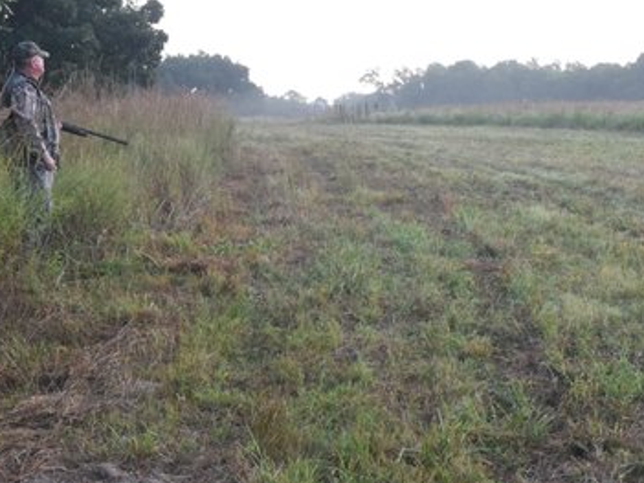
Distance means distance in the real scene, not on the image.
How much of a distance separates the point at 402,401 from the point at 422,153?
1364 centimetres

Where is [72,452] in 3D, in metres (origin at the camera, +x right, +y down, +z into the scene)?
(-1.00, 0.85, 3.28)

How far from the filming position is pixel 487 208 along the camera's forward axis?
943 centimetres

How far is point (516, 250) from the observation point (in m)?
7.18

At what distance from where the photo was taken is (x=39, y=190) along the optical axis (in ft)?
20.9

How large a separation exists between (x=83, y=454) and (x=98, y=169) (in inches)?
184

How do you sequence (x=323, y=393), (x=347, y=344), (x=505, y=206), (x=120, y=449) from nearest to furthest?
(x=120, y=449) → (x=323, y=393) → (x=347, y=344) → (x=505, y=206)

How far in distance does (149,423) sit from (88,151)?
17.8 ft

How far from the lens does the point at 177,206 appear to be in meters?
8.49

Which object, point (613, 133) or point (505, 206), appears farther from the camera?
point (613, 133)

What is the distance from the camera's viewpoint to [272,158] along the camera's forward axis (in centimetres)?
1574

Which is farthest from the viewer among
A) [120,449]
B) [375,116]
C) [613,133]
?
[375,116]

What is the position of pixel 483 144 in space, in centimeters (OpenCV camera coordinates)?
(357, -217, 2063)

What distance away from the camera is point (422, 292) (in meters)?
5.76

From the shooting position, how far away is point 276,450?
11.0 ft

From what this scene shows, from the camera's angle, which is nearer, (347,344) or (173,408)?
(173,408)

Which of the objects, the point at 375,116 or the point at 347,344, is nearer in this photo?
the point at 347,344

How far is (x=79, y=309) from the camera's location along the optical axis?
5074 mm

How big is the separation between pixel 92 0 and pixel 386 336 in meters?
20.5

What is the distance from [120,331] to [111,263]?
145cm

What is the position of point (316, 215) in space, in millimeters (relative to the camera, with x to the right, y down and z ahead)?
(-79, -257, 8976)

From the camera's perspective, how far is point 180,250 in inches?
266

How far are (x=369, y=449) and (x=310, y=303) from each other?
2229mm
